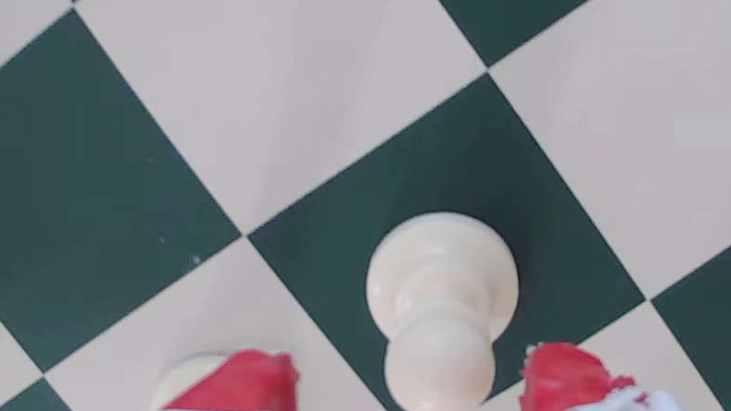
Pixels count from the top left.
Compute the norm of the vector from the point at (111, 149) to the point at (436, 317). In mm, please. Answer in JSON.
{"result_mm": 48}
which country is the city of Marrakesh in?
Morocco
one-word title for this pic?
Chess
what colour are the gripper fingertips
Red
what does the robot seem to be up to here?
It seems to be picking up or placing a white chess piece on the board.
